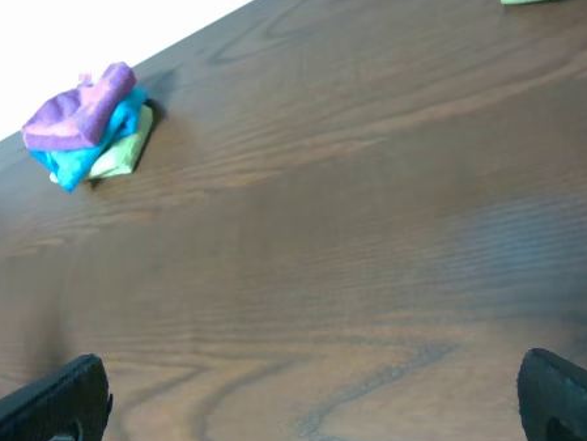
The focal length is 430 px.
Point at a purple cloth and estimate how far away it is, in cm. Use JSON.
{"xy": [66, 127], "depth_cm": 52.4}
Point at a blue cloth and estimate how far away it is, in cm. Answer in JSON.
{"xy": [68, 164], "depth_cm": 54.3}
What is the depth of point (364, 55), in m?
0.426
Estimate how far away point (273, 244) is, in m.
0.369
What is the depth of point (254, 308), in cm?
34.7
